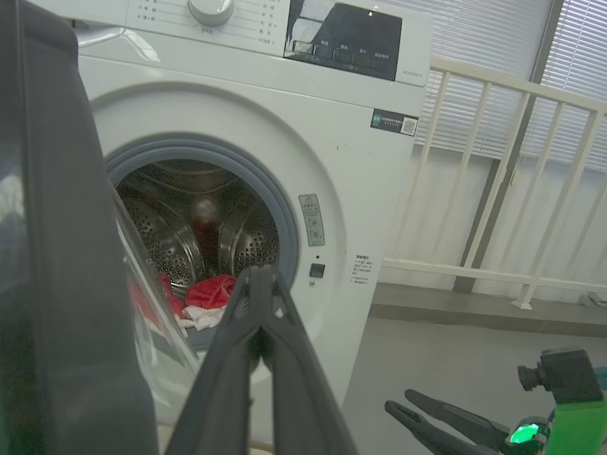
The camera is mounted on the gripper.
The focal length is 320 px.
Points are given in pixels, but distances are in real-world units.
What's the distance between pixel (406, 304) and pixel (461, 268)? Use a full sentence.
A straight line from pixel (406, 304) to pixel (461, 268) would be 0.33 meters long.
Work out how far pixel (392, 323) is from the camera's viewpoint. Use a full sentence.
The estimated depth of pixel (392, 323) from the camera is 1.38 meters.
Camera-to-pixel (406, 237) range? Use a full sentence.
In camera coordinates, pixel (406, 237) has a depth of 1.52 meters.
